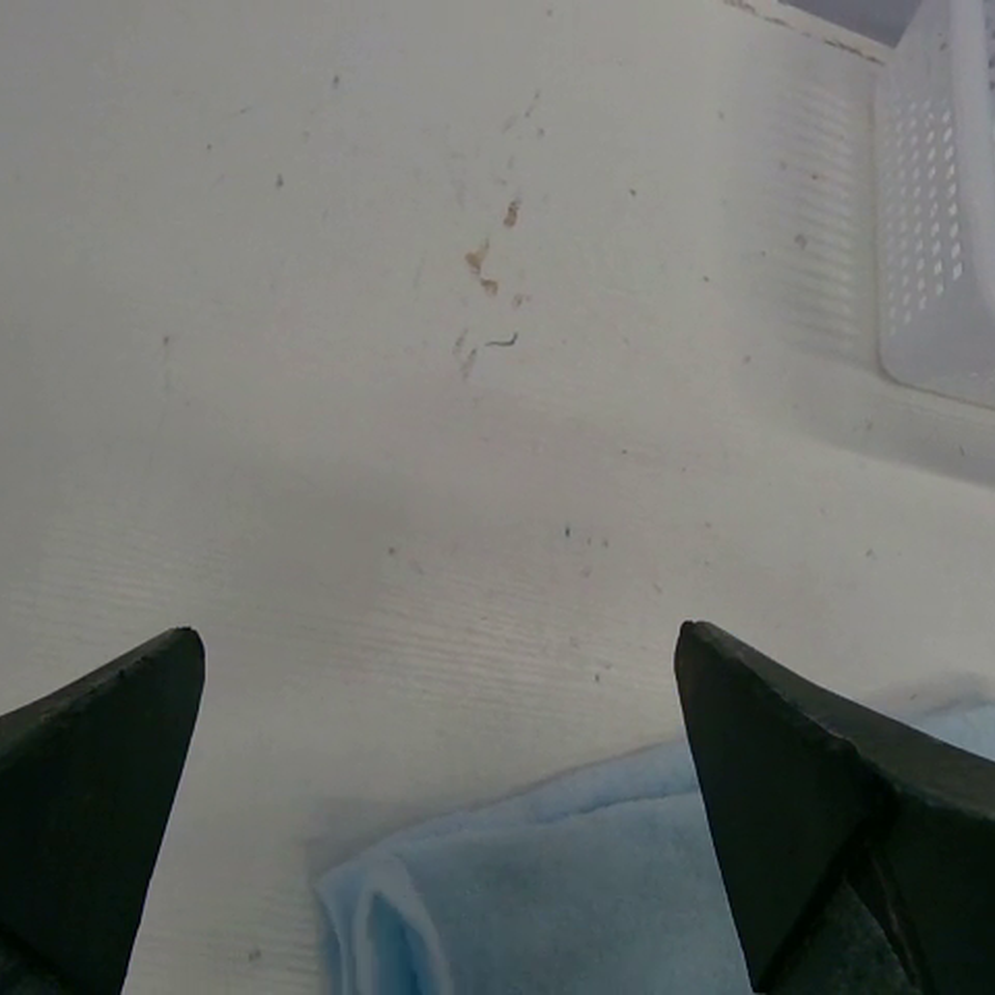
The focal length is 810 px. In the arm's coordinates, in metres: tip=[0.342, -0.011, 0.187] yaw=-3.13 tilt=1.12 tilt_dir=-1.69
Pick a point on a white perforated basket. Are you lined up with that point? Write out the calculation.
White perforated basket: at (991, 212)
Going straight down, the gripper lands at: (345, 681)
Error right in the image: about 0.241 m
Error up in the image: about 0.182 m
Image right, in the arm's axes = (cos(yaw), sin(yaw)) = (cos(-3.13), sin(-3.13)) = (-1.000, -0.012)
Image up, in the arm's axes = (-sin(yaw), cos(yaw)) = (0.012, -1.000)
Move = error right * image right + error up * image up = 0.241 * (-1.000, -0.012) + 0.182 * (0.012, -1.000) = (-0.239, -0.185) m
Target = tip + move = (0.342, -0.011) + (-0.239, -0.185) = (0.103, -0.196) m
Distance to move = sqrt((-0.239)^2 + (-0.185)^2) = 0.302 m
Lined up (within 0.02 m)? 0.302 >= 0.02, so no
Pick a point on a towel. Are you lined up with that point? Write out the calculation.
Towel: at (577, 886)
Going straight down, the gripper lands at: (345, 681)
Error right in the image: about 0.092 m
Error up in the image: about -0.078 m
Image right, in the arm's axes = (cos(yaw), sin(yaw)) = (cos(-3.13), sin(-3.13)) = (-1.000, -0.012)
Image up, in the arm's axes = (-sin(yaw), cos(yaw)) = (0.012, -1.000)
Move = error right * image right + error up * image up = 0.092 * (-1.000, -0.012) + (-0.078) * (0.012, -1.000) = (-0.093, 0.077) m
Target = tip + move = (0.342, -0.011) + (-0.093, 0.077) = (0.249, 0.066) m
Distance to move = sqrt((-0.093)^2 + 0.077^2) = 0.121 m
Lined up (within 0.02 m)? 0.121 >= 0.02, so no
